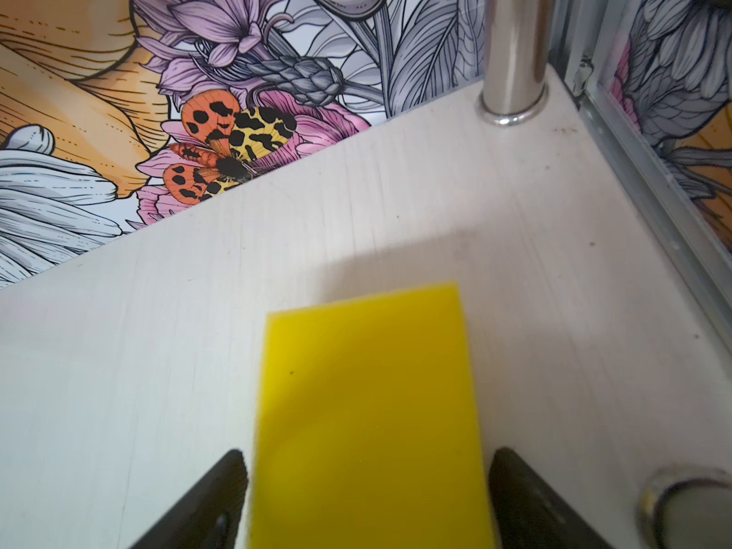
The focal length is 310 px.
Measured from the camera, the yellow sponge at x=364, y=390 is 9.3 centimetres away.
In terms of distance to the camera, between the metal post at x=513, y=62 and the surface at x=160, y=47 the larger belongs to the surface at x=160, y=47.
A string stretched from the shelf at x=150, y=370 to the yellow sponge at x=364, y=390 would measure 15.2 centimetres.
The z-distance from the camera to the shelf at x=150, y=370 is 17.8 centimetres.
